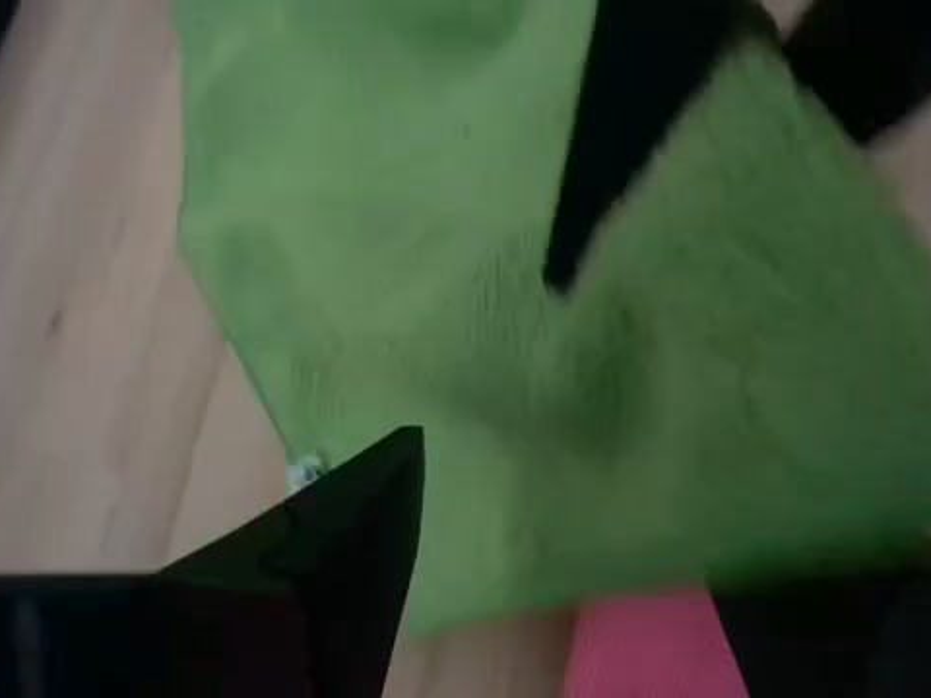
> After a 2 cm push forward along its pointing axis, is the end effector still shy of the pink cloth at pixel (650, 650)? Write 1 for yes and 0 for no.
1
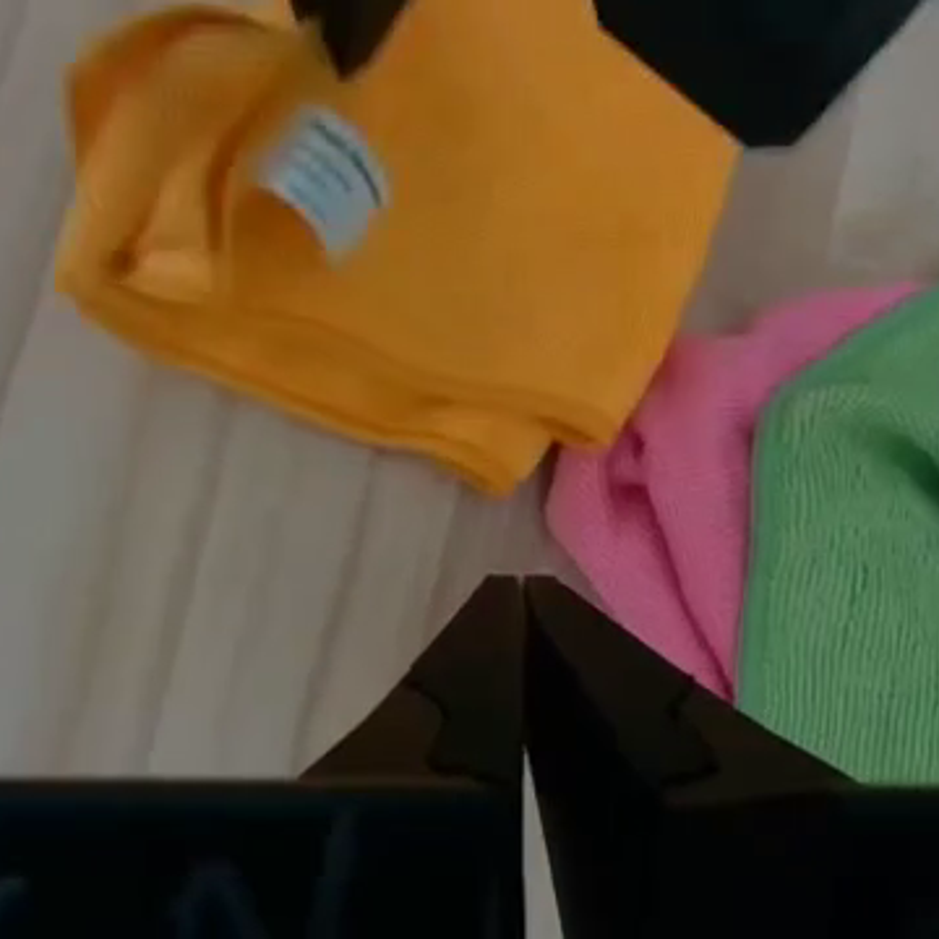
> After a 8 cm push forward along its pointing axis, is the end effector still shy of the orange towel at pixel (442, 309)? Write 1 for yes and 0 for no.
1
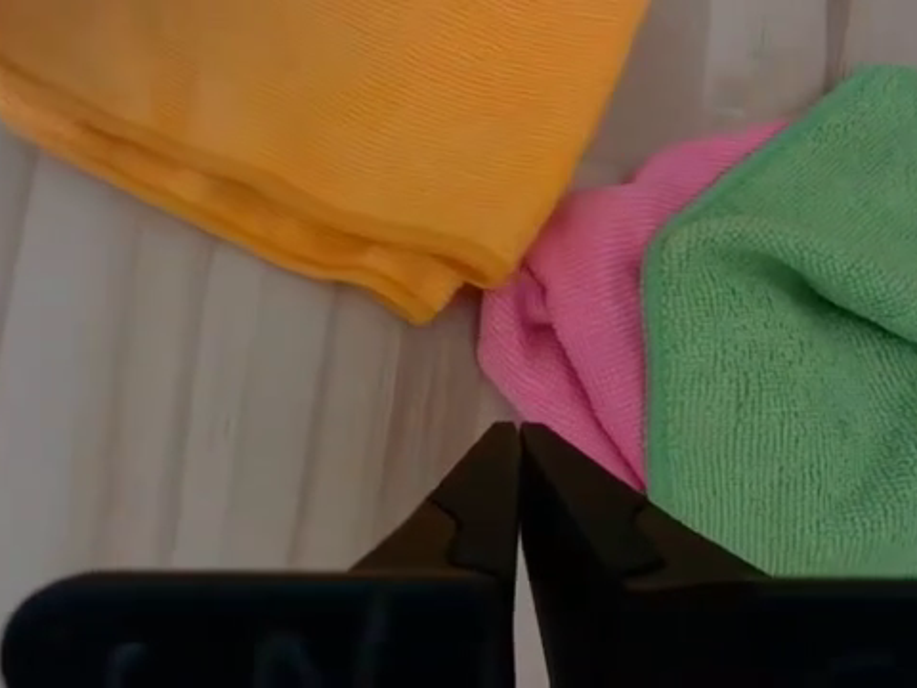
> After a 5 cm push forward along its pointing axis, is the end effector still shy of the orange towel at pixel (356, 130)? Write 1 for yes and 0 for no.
1
